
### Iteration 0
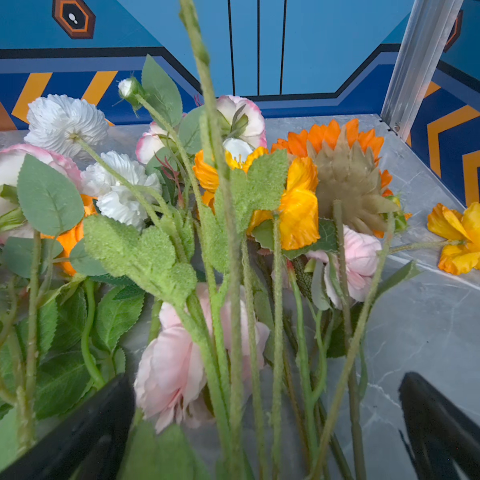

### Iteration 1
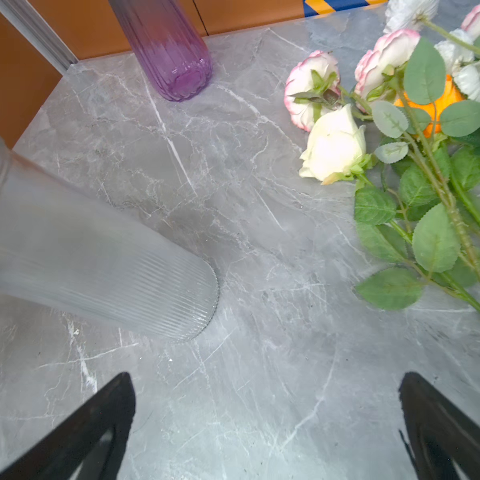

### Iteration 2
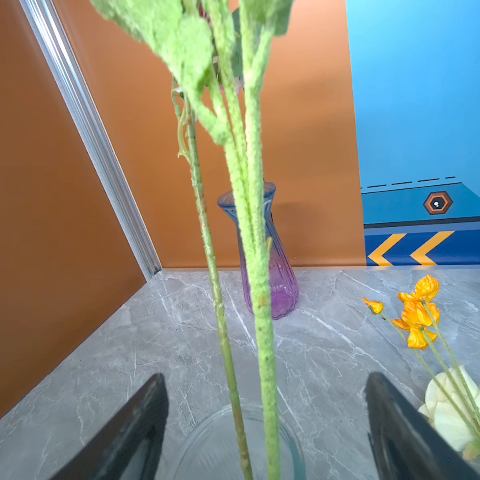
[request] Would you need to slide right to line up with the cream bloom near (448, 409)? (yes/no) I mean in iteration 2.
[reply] Yes
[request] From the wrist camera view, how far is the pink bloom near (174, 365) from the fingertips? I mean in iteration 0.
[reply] About 0.056 meters straight-line.
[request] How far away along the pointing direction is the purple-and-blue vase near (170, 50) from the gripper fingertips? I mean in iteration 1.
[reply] Estimated 0.400 meters.
